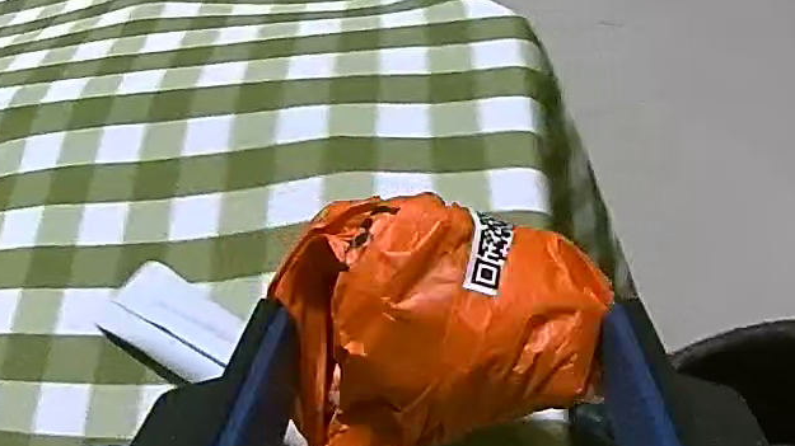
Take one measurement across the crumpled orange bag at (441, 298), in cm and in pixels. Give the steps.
Real size ≈ 3.7 cm
Endpoints: (421, 193), (468, 435)
Size in pixels = √((468 − 421)² + (435 − 193)²) = 247 px
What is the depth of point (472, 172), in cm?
19.8
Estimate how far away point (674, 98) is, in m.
1.059
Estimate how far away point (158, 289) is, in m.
0.179
